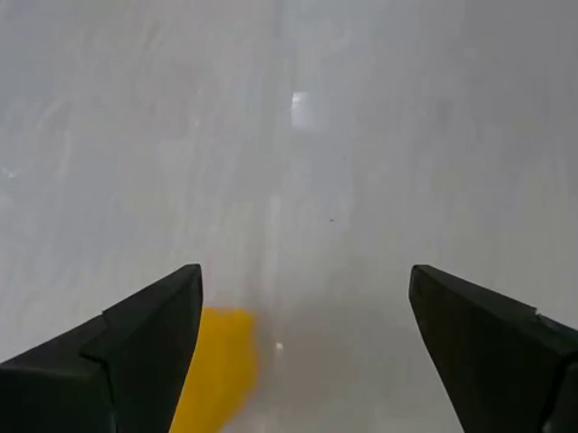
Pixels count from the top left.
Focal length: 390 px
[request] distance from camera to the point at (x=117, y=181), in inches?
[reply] 7.1
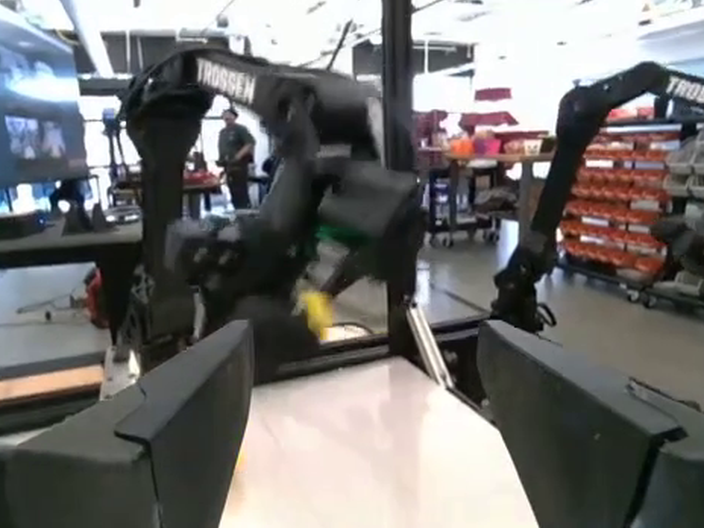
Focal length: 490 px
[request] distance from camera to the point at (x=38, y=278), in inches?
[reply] 154.2
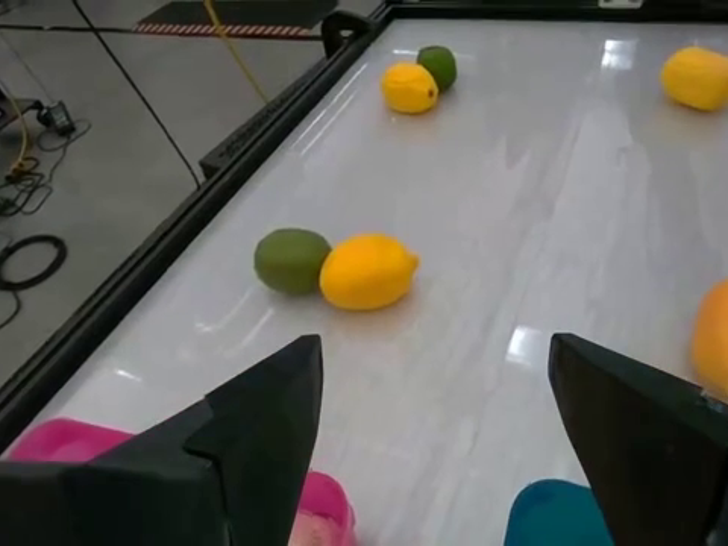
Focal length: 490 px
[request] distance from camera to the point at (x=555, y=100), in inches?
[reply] 19.7
